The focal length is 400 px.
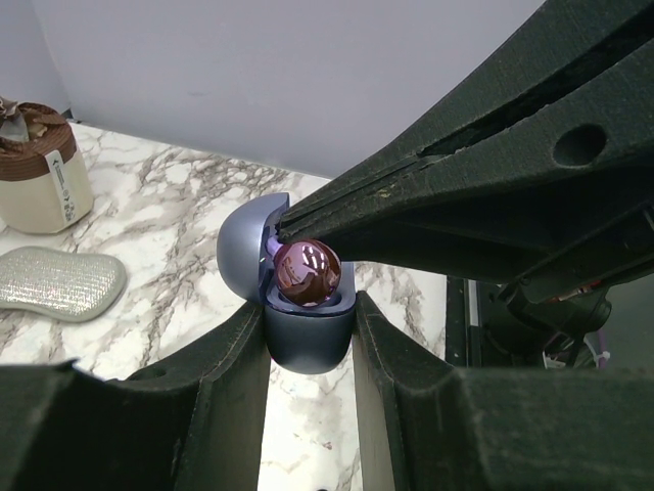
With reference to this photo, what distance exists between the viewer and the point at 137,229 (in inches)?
21.18

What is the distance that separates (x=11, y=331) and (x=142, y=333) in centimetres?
13.1

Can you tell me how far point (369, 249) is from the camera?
0.125 meters

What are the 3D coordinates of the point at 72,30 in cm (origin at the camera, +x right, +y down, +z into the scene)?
(-42.1, -35.9, 64.6)

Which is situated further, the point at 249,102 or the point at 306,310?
the point at 249,102

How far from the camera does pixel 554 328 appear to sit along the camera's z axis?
394 mm

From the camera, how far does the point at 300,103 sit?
647mm

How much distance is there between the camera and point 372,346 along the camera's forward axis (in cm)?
9.0

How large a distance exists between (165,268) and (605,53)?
49.5cm

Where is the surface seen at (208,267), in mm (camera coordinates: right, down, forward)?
(-153, 22, 506)

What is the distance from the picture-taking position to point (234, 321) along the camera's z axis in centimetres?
10.7

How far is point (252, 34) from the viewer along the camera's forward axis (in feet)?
1.933

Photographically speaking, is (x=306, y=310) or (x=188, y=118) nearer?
(x=306, y=310)

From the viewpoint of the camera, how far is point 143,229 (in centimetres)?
53.9

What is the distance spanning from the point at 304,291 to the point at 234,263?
21 millimetres

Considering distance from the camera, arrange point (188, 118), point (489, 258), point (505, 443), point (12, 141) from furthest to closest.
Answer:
point (188, 118) > point (12, 141) > point (489, 258) > point (505, 443)

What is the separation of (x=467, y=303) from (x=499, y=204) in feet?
1.435
